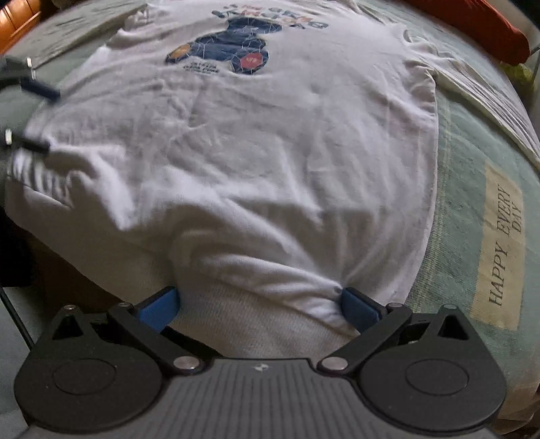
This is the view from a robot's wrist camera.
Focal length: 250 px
what is distance of the ribbed hem at (270, 324) to the camera
Answer in centimeters. Tell me briefly.
Answer:
13.4cm or so.
distance from camera to the spot at (309, 135) (centimeters)? Tell me briefly.
Answer:
Depth: 17.1cm.
How far does the camera sit from the spot at (351, 249) (centimeters)? Answer in a sentence.
Answer:
I'd estimate 14.6cm.
Along the viewing direction, how far away is the spot at (352, 114) (centimeters)? Answer in a sentence.
Answer:
The depth is 18.0cm.
Tell me the distance from the camera to the spot at (292, 59). Answer in centimeters. Answer in a sentence.
Answer:
It's about 19.9cm away.
Which lies at the greater depth: the spot at (236, 360) or the spot at (121, 231)? Tell me briefly.
Answer:
The spot at (121, 231).
